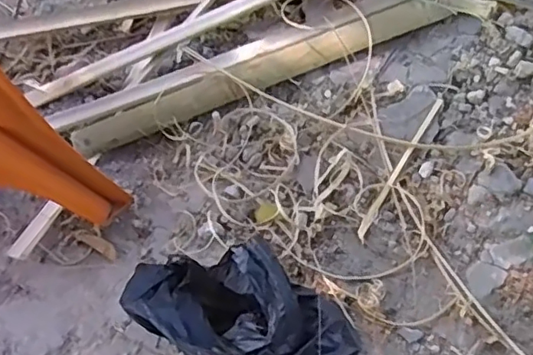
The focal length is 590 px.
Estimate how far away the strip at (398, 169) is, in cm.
73.5
